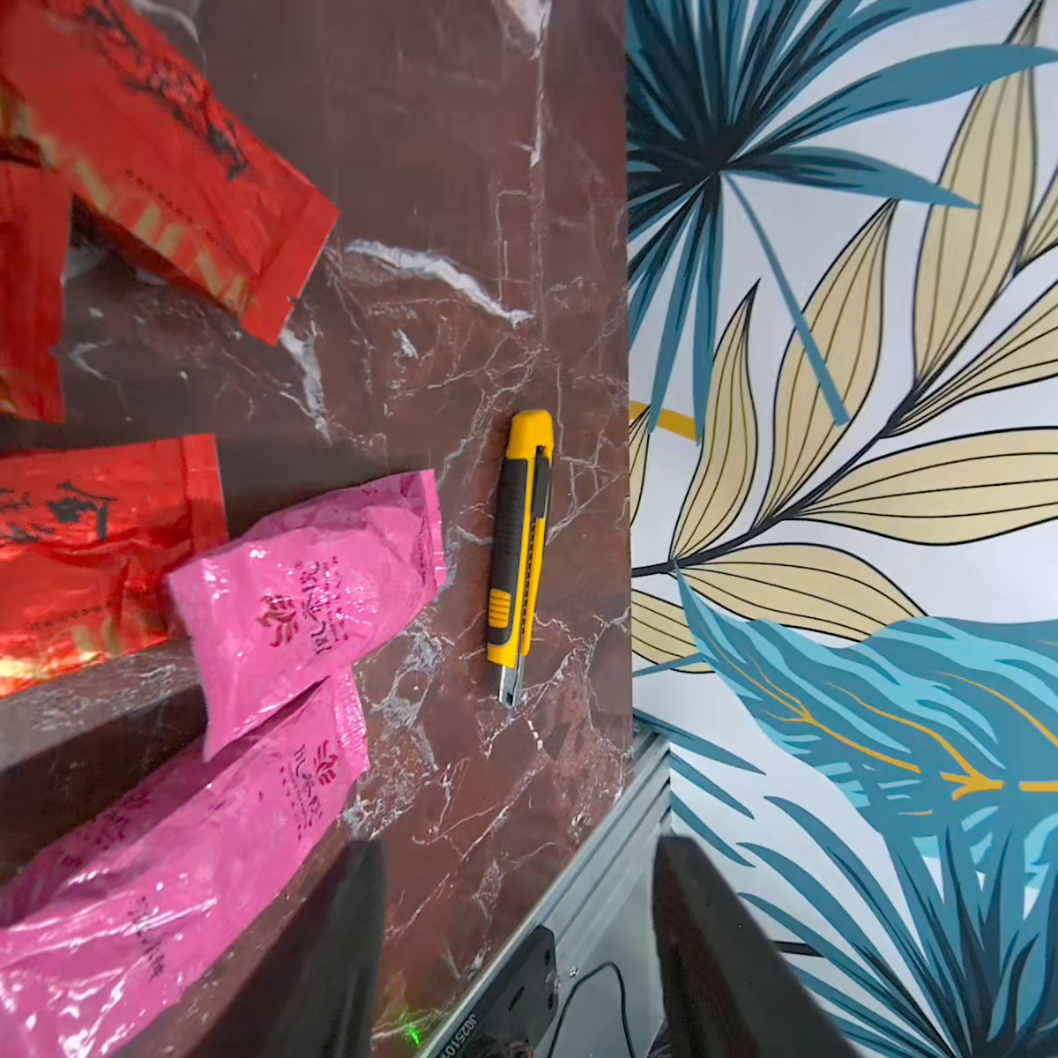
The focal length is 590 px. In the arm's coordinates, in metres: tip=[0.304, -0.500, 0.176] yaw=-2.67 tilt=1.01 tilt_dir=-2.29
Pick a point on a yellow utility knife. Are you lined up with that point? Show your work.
Yellow utility knife: at (522, 490)
Spot straight below the gripper: (99, 659)
Gap right in the image ~ 0.197 m
Gap up in the image ~ 0.034 m
Image right, in the arm's axes = (cos(yaw), sin(yaw)) = (cos(-2.67), sin(-2.67)) = (-0.891, -0.454)
Image up, in the arm's axes = (-sin(yaw), cos(yaw)) = (0.454, -0.891)
Move = gap right * image right + gap up * image up = 0.197 * (-0.891, -0.454) + 0.034 * (0.454, -0.891) = (-0.160, -0.120) m
Target = tip + move = (0.304, -0.500) + (-0.160, -0.120) = (0.144, -0.620) m
Distance to move = sqrt((-0.160)**2 + (-0.120)**2) = 0.200 m
Lined up (within 0.02 m)? 0.200 >= 0.02, so no
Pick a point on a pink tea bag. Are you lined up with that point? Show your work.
Pink tea bag: at (293, 600)
Spot straight below the gripper: (99, 659)
Gap right in the image ~ 0.041 m
Gap up in the image ~ 0.014 m
Image right, in the arm's axes = (cos(yaw), sin(yaw)) = (cos(-2.67), sin(-2.67)) = (-0.891, -0.454)
Image up, in the arm's axes = (-sin(yaw), cos(yaw)) = (0.454, -0.891)
Move = gap right * image right + gap up * image up = 0.041 * (-0.891, -0.454) + 0.014 * (0.454, -0.891) = (-0.030, -0.031) m
Target = tip + move = (0.304, -0.500) + (-0.030, -0.031) = (0.274, -0.531) m
Distance to move = sqrt((-0.030)**2 + (-0.031)**2) = 0.043 m
Lined up (within 0.02 m)? 0.043 >= 0.02, so no
